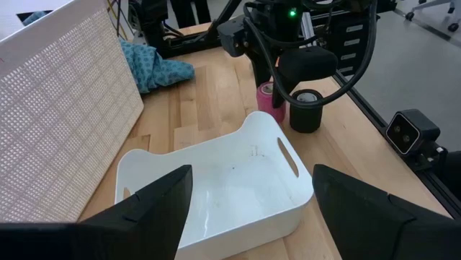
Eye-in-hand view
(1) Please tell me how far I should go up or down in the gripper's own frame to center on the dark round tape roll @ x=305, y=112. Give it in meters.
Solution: 0.034 meters down
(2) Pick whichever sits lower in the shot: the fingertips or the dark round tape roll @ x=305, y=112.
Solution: the fingertips
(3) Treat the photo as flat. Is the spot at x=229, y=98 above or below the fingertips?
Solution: above
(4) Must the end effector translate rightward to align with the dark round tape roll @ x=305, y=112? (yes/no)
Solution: yes
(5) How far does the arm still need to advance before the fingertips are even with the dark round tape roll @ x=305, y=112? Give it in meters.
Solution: 0.236 meters
